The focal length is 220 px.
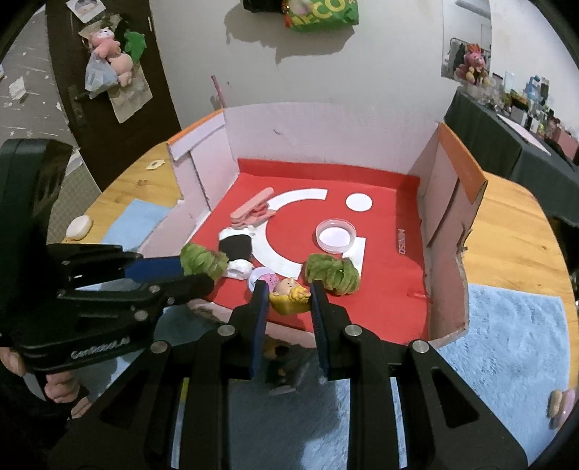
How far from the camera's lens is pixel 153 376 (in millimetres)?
49

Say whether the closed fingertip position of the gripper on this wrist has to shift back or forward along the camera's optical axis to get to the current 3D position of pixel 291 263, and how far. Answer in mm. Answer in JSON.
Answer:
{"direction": "forward", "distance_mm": 85}

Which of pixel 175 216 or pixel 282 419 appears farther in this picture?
pixel 175 216

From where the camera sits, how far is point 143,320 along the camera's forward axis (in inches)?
3.36

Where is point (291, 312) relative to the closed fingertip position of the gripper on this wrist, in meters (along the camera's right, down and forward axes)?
(0.001, 0.007, -0.016)

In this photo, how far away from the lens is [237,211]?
0.223m

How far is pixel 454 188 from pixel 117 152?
5.102ft

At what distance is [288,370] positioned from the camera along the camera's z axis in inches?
5.70

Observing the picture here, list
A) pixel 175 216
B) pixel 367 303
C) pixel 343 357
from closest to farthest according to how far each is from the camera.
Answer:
pixel 343 357 → pixel 367 303 → pixel 175 216

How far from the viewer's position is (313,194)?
284 mm

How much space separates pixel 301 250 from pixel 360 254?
60 millimetres

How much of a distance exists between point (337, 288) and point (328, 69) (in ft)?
3.900

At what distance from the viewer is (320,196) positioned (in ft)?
0.918

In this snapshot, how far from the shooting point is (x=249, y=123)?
0.272m

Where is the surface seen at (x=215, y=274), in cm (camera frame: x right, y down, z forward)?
(-5.4, 3.3, 16.2)

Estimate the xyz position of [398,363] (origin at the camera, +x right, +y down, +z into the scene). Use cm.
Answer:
(4.0, 4.7, 6.3)

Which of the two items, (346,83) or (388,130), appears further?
(346,83)

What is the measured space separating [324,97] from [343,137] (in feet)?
3.400

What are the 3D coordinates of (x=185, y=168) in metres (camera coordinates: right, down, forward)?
(-0.116, -0.071, 0.229)

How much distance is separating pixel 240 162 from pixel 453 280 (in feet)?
1.000

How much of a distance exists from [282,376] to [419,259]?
0.544 ft

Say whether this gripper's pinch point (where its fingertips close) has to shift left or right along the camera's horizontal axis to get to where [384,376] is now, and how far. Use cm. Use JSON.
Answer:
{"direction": "right", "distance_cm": 2.8}

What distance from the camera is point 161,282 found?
0.122m

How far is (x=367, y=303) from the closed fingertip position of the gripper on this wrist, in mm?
81

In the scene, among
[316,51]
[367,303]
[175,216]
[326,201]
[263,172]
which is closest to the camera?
[367,303]

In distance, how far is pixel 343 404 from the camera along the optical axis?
12.5 cm
